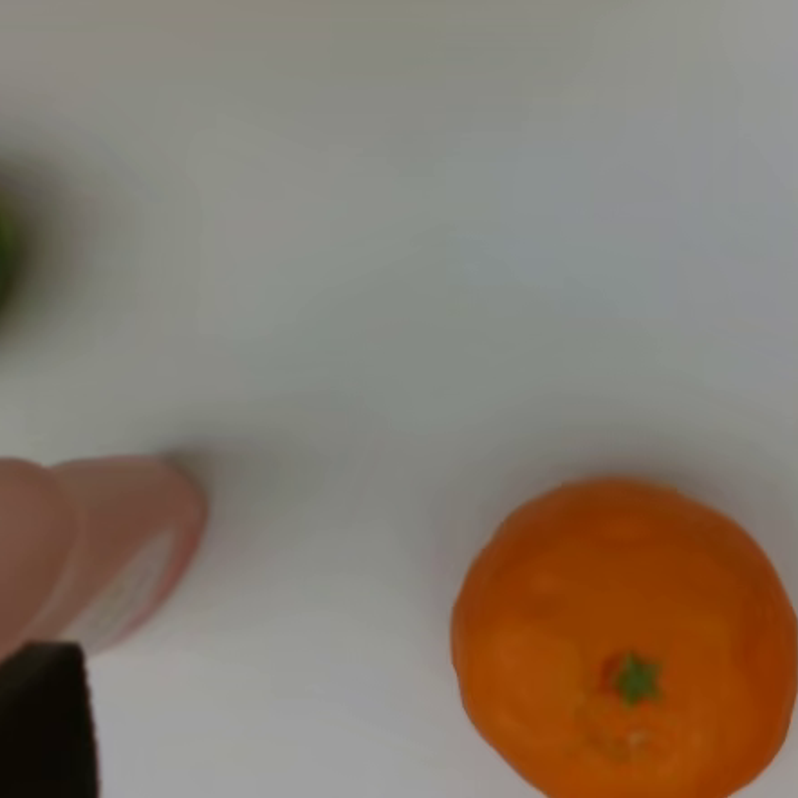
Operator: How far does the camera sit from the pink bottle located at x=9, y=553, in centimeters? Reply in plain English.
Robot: The camera is separated from the pink bottle located at x=9, y=553 by 19.6 centimeters.
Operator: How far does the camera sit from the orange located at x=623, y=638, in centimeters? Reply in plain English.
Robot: The camera is separated from the orange located at x=623, y=638 by 22.1 centimeters.
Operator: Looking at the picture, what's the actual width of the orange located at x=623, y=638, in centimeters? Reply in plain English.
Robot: From the image, the width of the orange located at x=623, y=638 is estimated at 7.2 centimeters.
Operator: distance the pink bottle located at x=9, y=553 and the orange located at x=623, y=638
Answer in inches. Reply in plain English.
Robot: A straight line from the pink bottle located at x=9, y=553 to the orange located at x=623, y=638 would be 4.6 inches long.
